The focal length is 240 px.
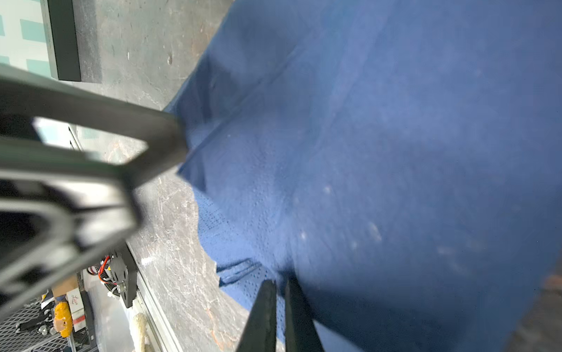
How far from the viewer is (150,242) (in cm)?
22.5

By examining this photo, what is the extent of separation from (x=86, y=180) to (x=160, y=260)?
19.0 centimetres

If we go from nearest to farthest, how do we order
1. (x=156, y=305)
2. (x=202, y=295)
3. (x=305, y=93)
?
(x=305, y=93), (x=202, y=295), (x=156, y=305)

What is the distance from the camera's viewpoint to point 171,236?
0.189m

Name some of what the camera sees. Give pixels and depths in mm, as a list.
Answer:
- small carton (74,302): 587 mm

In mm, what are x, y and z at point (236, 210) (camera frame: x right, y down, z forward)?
(-21, 14, 111)

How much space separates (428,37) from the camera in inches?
1.91

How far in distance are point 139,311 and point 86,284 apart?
48.8 centimetres

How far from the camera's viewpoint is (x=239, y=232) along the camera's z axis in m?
0.113

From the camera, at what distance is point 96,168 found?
51 millimetres

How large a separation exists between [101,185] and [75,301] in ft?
2.512

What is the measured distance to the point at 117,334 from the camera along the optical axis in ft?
1.389

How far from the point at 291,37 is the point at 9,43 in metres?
0.587

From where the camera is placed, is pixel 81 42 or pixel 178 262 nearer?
pixel 178 262

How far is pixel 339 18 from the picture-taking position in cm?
5.8

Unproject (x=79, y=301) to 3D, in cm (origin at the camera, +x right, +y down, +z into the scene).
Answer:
(-49.3, 28.6, 59.2)

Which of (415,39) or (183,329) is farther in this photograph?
(183,329)

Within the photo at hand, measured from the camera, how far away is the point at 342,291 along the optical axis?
0.259ft
